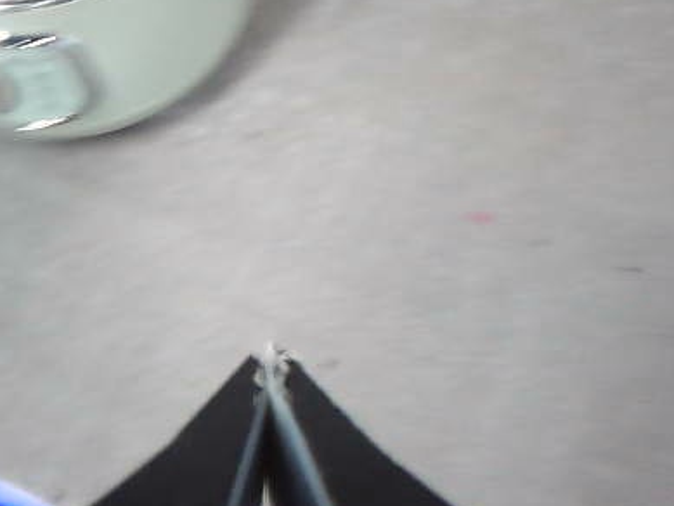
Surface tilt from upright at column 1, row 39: 24°
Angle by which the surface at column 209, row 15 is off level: 90°
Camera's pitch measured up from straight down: 25°
